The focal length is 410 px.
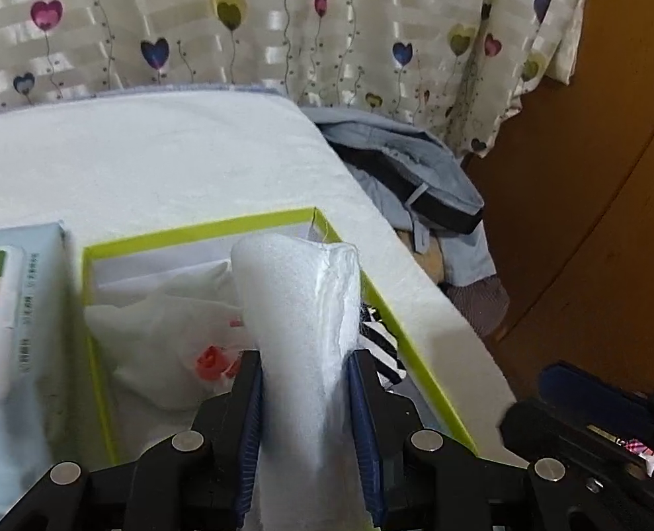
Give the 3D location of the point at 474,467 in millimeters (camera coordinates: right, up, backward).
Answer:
(30, -40, -70)

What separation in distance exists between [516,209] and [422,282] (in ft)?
2.466

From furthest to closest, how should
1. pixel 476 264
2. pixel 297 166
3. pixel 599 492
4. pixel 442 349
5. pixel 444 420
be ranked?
pixel 476 264 > pixel 297 166 > pixel 442 349 > pixel 444 420 > pixel 599 492

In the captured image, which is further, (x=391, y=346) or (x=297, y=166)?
(x=297, y=166)

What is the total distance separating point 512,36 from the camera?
0.660 meters

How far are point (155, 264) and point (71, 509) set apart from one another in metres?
0.193

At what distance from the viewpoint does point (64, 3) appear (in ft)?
1.300

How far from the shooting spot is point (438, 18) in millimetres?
661

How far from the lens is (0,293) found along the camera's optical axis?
13.5cm

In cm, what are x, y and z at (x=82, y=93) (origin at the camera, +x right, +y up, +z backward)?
(-38.0, 26.9, -51.2)

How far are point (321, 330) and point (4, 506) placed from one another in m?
0.142

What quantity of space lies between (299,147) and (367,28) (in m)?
0.446

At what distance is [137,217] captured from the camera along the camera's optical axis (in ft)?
0.894

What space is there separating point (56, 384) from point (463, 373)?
22.8 cm

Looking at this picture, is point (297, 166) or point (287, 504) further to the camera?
point (297, 166)

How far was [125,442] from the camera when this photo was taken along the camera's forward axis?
6.42 inches

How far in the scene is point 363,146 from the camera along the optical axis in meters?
0.604

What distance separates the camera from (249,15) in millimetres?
539

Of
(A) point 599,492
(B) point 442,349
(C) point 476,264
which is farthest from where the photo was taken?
(C) point 476,264

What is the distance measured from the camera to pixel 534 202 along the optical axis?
86.5cm

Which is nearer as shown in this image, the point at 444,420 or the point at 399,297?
the point at 444,420

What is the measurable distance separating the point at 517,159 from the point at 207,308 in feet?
2.974

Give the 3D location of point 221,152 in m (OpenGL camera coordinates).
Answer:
(-0.093, 0.101, -0.346)
